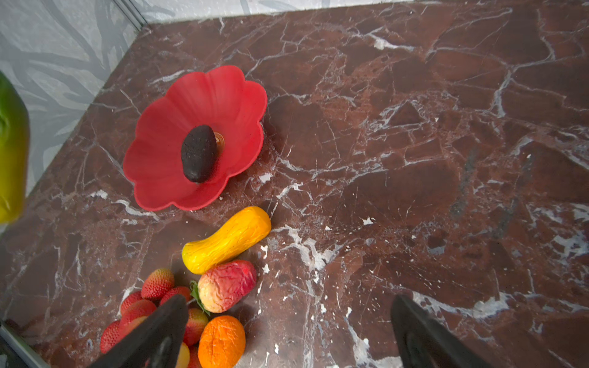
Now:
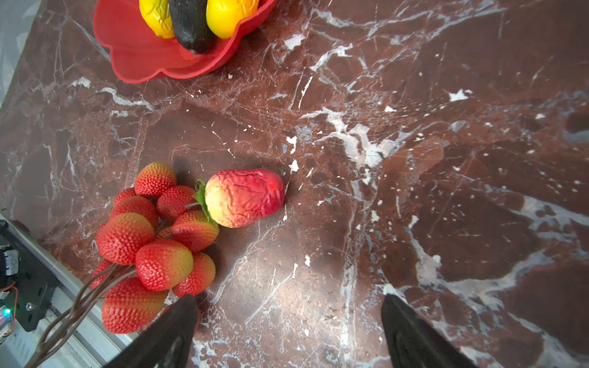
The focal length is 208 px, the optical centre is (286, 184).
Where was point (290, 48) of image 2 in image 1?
[263, 181]
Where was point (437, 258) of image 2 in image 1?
[366, 340]
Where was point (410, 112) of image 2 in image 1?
[341, 230]
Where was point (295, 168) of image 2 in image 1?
[267, 270]
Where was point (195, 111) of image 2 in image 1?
[192, 223]
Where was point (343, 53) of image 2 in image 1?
[297, 188]
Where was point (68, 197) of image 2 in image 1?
[70, 296]
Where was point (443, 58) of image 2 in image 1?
[356, 196]
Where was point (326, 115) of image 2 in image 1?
[287, 230]
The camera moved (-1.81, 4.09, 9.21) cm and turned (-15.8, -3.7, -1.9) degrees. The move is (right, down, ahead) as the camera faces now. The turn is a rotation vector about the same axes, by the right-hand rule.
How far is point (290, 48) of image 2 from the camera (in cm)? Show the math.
Match in image 1: (263, 181)
Lens distortion: small, but non-square pixels can throw off triangulation
Depth by eye ≈ 21.7 cm
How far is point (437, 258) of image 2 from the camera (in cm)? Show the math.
Match in image 1: (366, 340)
Lens distortion: small, but non-square pixels can throw off triangulation
Depth by eye ≈ 15.6 cm
